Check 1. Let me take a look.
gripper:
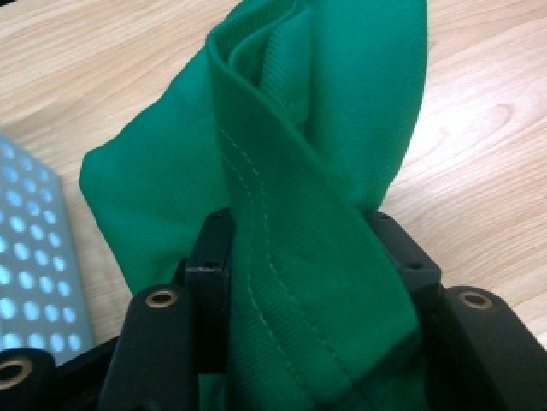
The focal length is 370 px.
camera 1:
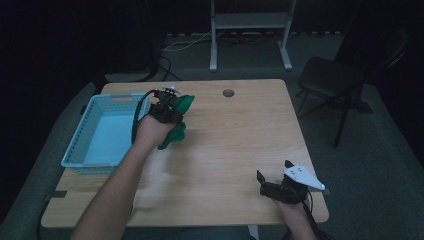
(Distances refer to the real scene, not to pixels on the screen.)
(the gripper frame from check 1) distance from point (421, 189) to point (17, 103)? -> 11.6 inches
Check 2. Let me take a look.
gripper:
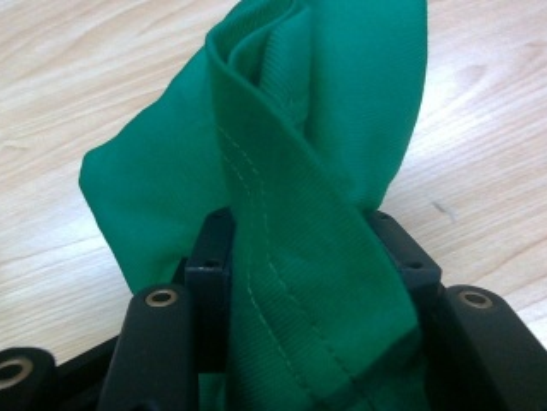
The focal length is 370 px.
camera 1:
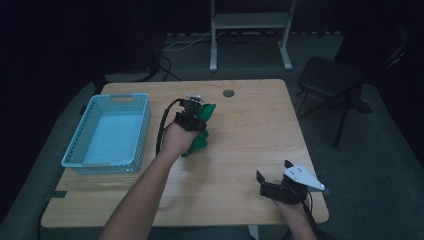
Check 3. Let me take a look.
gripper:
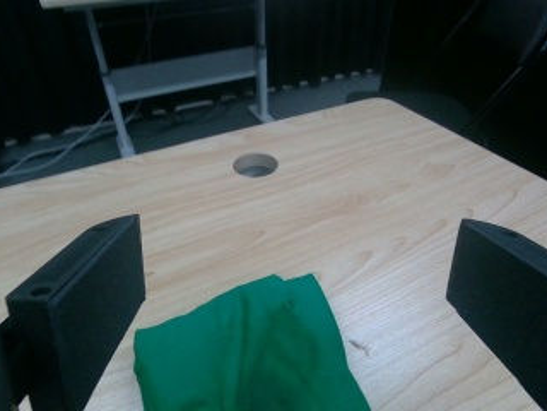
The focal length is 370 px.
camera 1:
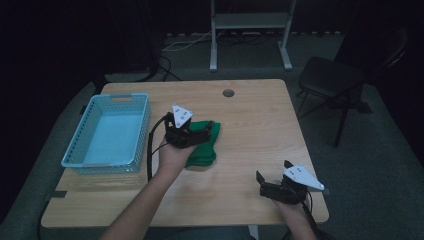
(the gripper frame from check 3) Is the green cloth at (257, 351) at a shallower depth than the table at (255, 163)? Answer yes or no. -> Yes
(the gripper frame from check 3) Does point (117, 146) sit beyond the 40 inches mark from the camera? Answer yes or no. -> Yes
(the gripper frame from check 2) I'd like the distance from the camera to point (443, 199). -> 7.5 inches
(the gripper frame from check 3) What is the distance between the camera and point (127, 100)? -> 69.7 inches
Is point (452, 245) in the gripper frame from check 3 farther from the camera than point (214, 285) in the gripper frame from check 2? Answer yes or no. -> Yes
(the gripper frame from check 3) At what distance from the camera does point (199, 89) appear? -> 82.6 inches
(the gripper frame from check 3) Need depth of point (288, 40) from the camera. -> 83.2 inches
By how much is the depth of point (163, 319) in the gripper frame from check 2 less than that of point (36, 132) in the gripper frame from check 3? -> 70.4 inches
